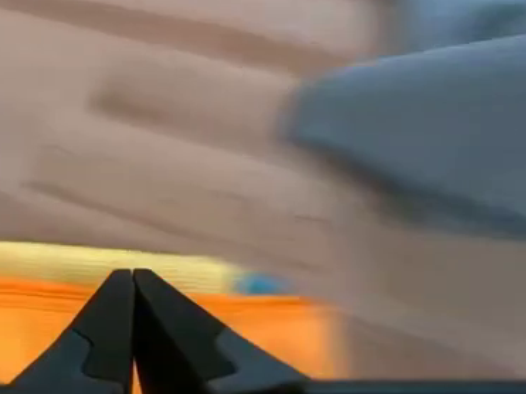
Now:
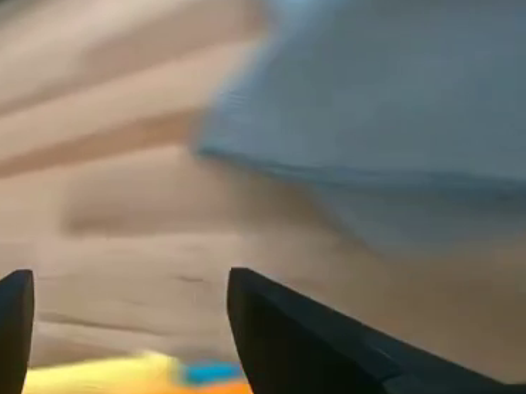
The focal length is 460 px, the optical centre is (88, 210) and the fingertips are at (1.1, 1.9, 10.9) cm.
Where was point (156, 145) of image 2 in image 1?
[232, 60]
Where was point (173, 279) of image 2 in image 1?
[219, 194]
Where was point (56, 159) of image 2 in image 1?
[98, 21]
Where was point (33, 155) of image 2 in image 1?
[65, 0]
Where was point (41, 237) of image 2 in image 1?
[58, 102]
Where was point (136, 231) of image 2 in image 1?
[193, 138]
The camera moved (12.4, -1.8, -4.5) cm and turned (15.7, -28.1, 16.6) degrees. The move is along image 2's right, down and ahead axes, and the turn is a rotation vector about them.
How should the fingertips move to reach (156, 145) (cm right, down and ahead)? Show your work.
Match in image 1: (232, 60)
Lens distortion: small
Without the rotation = (232, 60) rotated by (-15.7, 28.1, -16.6) degrees = (476, 88)
Shift in x = 476 − 156 = 320 px
Pixels from centre = 476 − 88 = 388 px
Depth = (focal length × move right − pixels from centre × move ahead) ÷ shift = (460 × 12.4 − 388 × (-4.5)) ÷ 320 = (5704 − (-1746)) ÷ 320 = 7450 ÷ 320 = 23.3 cm
Right of the camera = (x − centre x) × depth ÷ focal length = (156 − 88) × 23.3 ÷ 460 = 3.4 cm
Down from the camera = (y − centre y) × depth ÷ focal length = (145 − 210) × 23.3 ÷ 460 = -3.3 cm
Offset = (right, down, depth) − fingertips = (3.4, -3.3, 23.3) − (1.1, 1.9, 10.9) = (2.3, -5.2, 12.4) cm
If I closed now, would that point be between the fingertips? no
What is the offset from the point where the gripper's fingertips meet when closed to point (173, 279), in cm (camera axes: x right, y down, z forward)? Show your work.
Match in image 1: (219, 194)
Lens distortion: small
Without the rotation = (219, 194) rotated by (-15.7, 28.1, -16.6) degrees = (542, 247)
Shift in x = 542 − 173 = 369 px
Pixels from centre = 542 − 88 = 454 px
Depth = (focal length × move right − pixels from centre × move ahead) ÷ shift = (460 × 12.4 − 454 × (-4.5)) ÷ 369 = (5704 − (-2043)) ÷ 369 = 7747 ÷ 369 = 21.0 cm
Right of the camera = (x − centre x) × depth ÷ focal length = (173 − 88) × 21.0 ÷ 460 = 3.9 cm
Down from the camera = (y − centre y) × depth ÷ focal length = (279 − 210) × 21.0 ÷ 460 = 3.1 cm
Offset = (right, down, depth) − fingertips = (3.9, 3.1, 21.0) − (1.1, 1.9, 10.9) = (2.8, 1.2, 10.1) cm
If I closed now, would that point be between the fingertips? no
